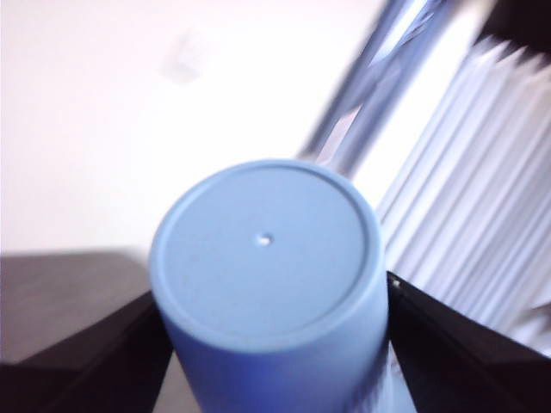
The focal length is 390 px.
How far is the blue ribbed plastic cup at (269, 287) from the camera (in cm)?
9.1
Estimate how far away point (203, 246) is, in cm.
9.6
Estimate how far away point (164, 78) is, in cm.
84.1
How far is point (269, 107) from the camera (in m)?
1.229
